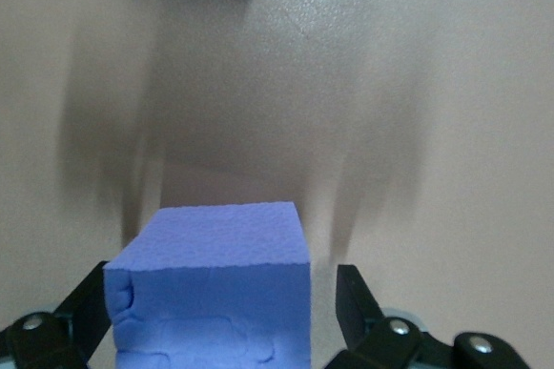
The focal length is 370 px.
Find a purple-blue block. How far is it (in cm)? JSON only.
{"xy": [207, 292], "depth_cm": 10.5}
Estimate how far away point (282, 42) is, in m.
0.15
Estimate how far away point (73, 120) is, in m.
0.16
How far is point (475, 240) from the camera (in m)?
0.16
